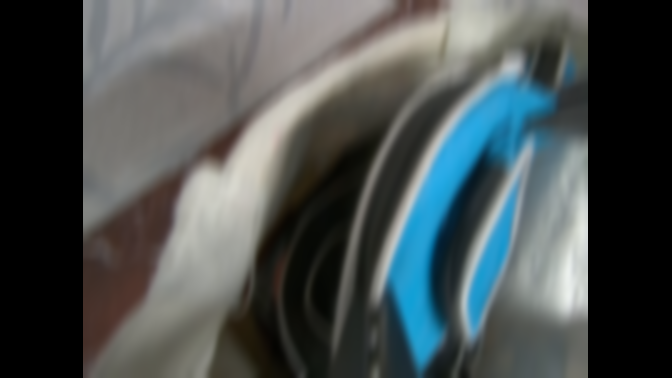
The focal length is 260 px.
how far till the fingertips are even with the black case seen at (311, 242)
11.1 cm.
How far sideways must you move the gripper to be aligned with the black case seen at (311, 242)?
Left 5.7 cm.
